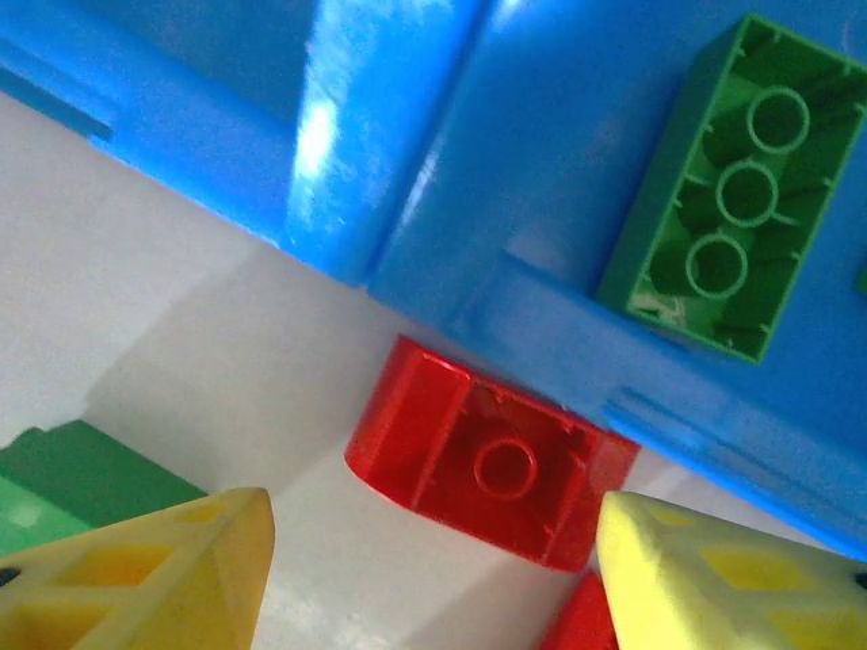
Seen from the camera, does reaching the red lego at pixel (465, 450) from its left put the hand between the green brick at pixel (766, 121) and the red lego at pixel (465, 450)?
no
To approach the green brick at pixel (766, 121) from its side facing toward the gripper, should you come in from the right or left, in the camera's view?
left
